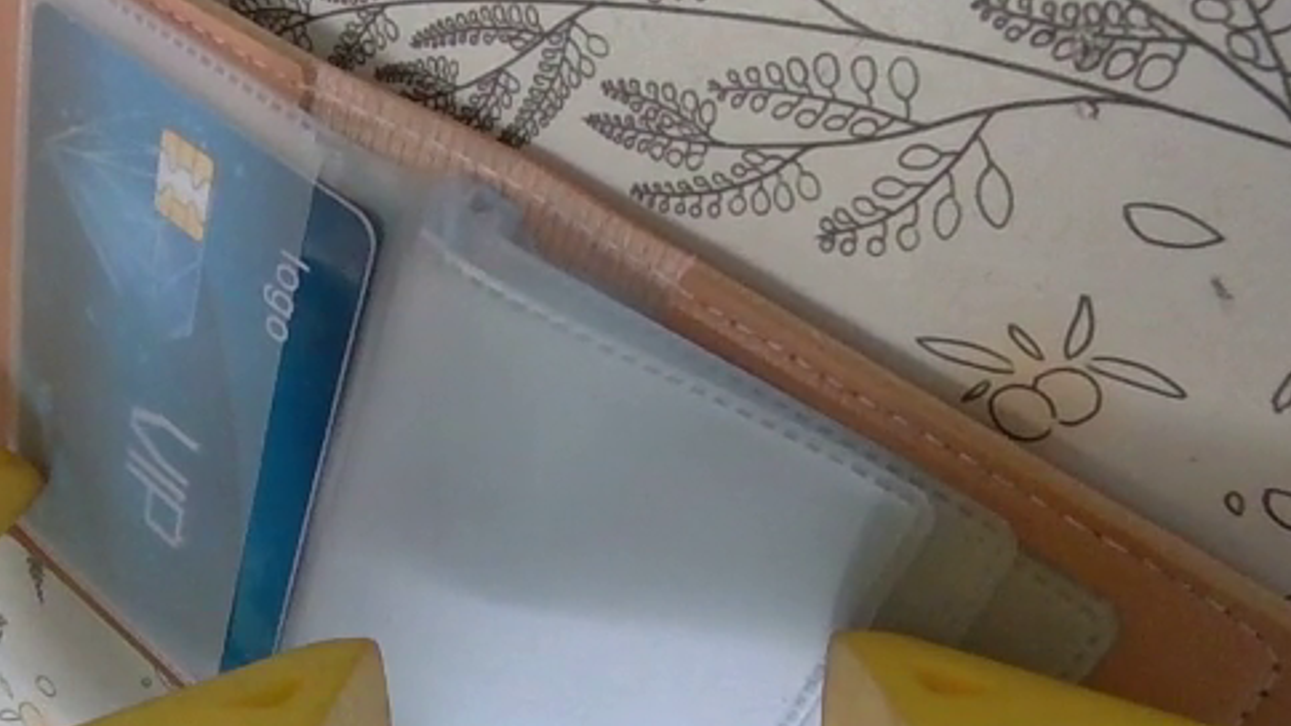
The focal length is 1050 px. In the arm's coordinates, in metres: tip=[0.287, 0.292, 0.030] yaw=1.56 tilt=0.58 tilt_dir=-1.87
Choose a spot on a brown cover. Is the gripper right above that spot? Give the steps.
Brown cover: pixel (1212, 649)
Spot straight below the gripper: (658, 633)
Offset right in the image ≈ 0.046 m
Offset up in the image ≈ 0.010 m
Image right, in the arm's axes = (cos(yaw), sin(yaw)) = (cos(1.56), sin(1.56)) = (0.011, 1.000)
Image up, in the arm's axes = (-sin(yaw), cos(yaw)) = (-1.000, 0.011)
Move = offset right × image right + offset up × image up = 0.046 × (0.011, 1.000) + 0.010 × (-1.000, 0.011) = (-0.009, 0.046) m
Goal = tip + move = (0.287, 0.292) + (-0.009, 0.046) = (0.278, 0.338) m
Distance to move = √((-0.009)² + 0.046²) = 0.047 m
Lined up (within 0.02 m)? 0.047 ≥ 0.02, so no
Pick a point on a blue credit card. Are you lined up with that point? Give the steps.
Blue credit card: pixel (193, 292)
Spot straight below the gripper: (658, 633)
Offset right in the image ≈ -0.061 m
Offset up in the image ≈ 0.027 m
Image right, in the arm's axes = (cos(yaw), sin(yaw)) = (cos(1.56), sin(1.56)) = (0.011, 1.000)
Image up, in the arm's axes = (-sin(yaw), cos(yaw)) = (-1.000, 0.011)
Move = offset right × image right + offset up × image up = -0.061 × (0.011, 1.000) + 0.027 × (-1.000, 0.011) = (-0.028, -0.061) m
Goal = tip + move = (0.287, 0.292) + (-0.028, -0.061) = (0.259, 0.231) m
Distance to move = √((-0.028)² + (-0.061)²) = 0.067 m
Lined up (within 0.02 m)? 0.067 ≥ 0.02, so no
